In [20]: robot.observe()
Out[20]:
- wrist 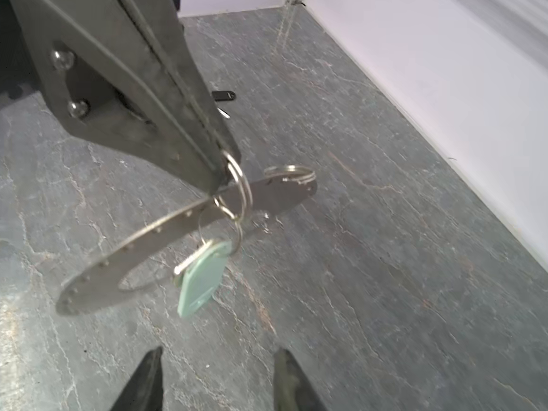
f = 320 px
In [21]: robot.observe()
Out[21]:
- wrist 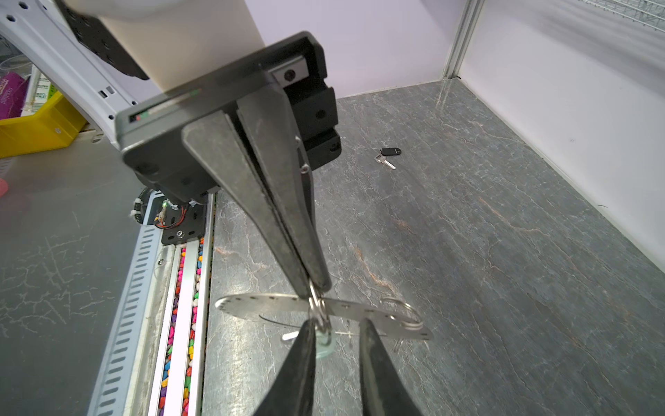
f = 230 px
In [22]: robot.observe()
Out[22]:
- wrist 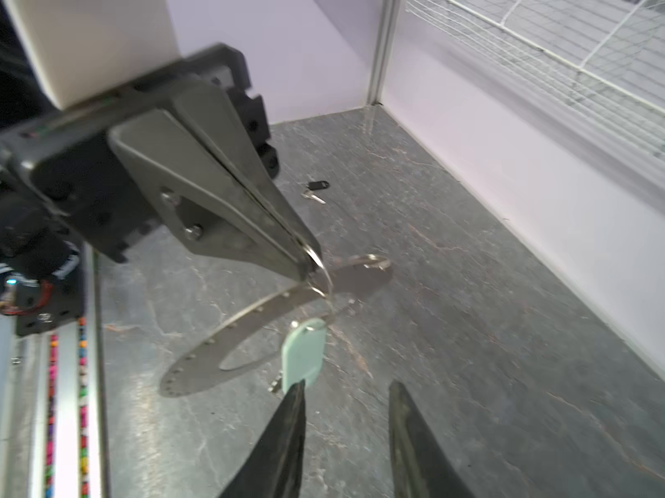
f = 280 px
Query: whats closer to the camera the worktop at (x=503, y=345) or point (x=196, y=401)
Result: point (x=196, y=401)
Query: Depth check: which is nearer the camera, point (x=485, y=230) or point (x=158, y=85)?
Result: point (x=158, y=85)
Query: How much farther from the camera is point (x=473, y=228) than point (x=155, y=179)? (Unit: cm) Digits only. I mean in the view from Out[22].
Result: 45.2
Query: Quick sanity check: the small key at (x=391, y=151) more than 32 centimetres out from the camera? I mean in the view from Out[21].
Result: Yes
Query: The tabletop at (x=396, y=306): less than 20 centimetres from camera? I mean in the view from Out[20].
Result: No
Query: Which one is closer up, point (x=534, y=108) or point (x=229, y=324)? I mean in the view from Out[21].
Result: point (x=229, y=324)
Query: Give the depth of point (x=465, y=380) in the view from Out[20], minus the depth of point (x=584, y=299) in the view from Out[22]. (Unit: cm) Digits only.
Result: -7.3
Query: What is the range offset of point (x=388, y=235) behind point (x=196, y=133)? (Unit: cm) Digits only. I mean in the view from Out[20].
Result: 39.2
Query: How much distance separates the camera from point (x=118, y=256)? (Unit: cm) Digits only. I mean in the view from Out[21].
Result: 40.7
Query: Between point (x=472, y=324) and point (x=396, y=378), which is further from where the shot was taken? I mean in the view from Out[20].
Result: point (x=472, y=324)
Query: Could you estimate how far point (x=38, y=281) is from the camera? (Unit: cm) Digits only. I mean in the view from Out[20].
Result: 31.5
